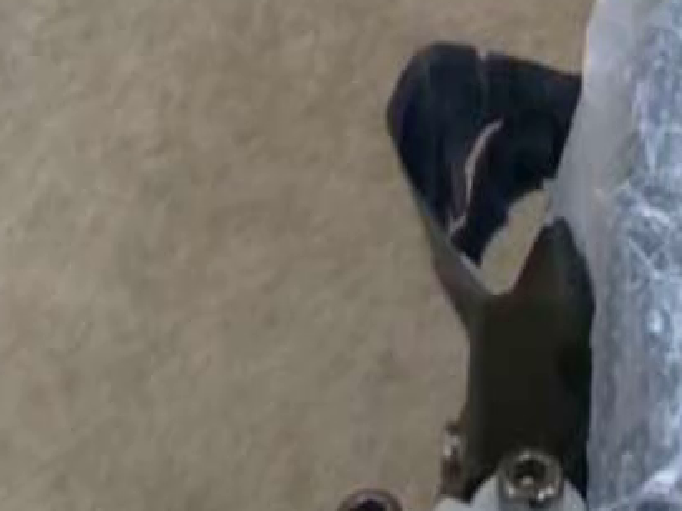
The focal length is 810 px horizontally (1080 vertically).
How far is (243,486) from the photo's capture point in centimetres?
39.6

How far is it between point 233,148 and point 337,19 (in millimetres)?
80

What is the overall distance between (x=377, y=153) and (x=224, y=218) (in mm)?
82

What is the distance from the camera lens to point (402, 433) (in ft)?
1.288

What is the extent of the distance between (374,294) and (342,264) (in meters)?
0.020

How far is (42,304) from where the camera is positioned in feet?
1.425

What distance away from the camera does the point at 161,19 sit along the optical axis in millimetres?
476

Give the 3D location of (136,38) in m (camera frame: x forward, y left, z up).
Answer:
(0.474, 0.107, 0.088)

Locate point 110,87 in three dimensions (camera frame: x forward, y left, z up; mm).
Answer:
(467, 119, 67)

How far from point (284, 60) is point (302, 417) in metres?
0.151

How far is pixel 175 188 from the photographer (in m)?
0.445

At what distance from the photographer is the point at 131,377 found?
16.45 inches

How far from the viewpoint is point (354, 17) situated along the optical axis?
1.523 feet

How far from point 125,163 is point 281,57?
0.298ft

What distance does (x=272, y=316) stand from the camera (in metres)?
0.419

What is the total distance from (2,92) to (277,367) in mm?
190

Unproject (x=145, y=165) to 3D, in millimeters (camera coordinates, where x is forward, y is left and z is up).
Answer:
(451, 98, 35)

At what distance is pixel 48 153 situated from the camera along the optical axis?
45.9 cm
